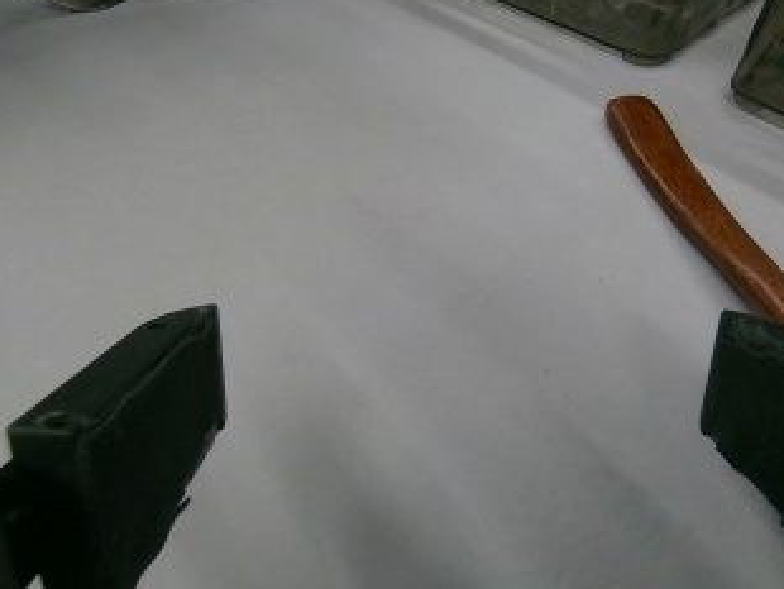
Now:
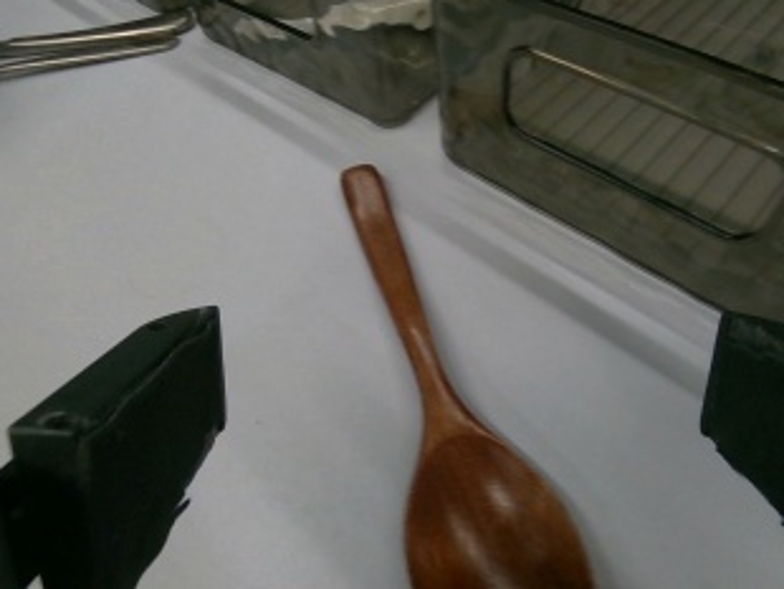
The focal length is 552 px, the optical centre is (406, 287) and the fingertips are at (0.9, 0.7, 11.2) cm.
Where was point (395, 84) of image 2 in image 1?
[679, 7]
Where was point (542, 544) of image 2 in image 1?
out of view
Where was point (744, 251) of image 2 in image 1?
out of view
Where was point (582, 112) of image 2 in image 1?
out of view
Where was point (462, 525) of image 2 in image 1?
out of view
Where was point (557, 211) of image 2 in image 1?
out of view
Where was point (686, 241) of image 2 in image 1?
out of view
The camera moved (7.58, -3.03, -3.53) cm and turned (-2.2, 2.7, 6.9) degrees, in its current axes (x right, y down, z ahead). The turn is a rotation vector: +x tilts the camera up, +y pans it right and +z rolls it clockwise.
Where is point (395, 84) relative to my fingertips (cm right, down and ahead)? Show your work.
In image 1: (679, 7)
Lens distortion: small
Corrected for the turn = (679, 7) rotated by (2.2, -2.7, -6.9) degrees = (616, -44)
Parallax in x = 616 − 395 = 221 px
Pixels from centre = 616 − 406 = 210 px
Depth = (focal length × move right − pixels from centre × move ahead) ÷ parallax = (552 × 7.58 − 210 × (-3.53)) ÷ 221 = (4184.16 − (-741.3)) ÷ 221 = 4925.46 ÷ 221 = 22.3 cm
Right of the camera = (x − centre x) × depth ÷ focal length = (395 − 406) × 22.3 ÷ 552 = -0.4 cm
Down from the camera = (y − centre y) × depth ÷ focal length = (84 − 287) × 22.3 ÷ 552 = -8.2 cm
Offset = (right, down, depth) − fingertips = (-0.4, -8.2, 22.3) − (0.9, 0.7, 11.2) = (-1.3, -8.9, 11.1) cm
If I closed now, would that point be between the fingertips? no
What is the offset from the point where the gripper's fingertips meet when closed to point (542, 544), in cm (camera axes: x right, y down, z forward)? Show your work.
In image 1: out of view, so can't triangulate
Depth ≈ 12.6 cm
Right of the camera = (x − centre x) × depth ÷ focal length = (542 − 406) × 12.6 ÷ 552 = 3.1 cm
Down from the camera = (y − centre y) × depth ÷ focal length = (544 − 287) × 12.6 ÷ 552 = 5.9 cm
Offset = (right, down, depth) − fingertips = (3.1, 5.9, 12.6) − (0.9, 0.7, 11.2) = (2.2, 5.2, 1.4) cm
If I closed now, would that point be between the fingertips? no
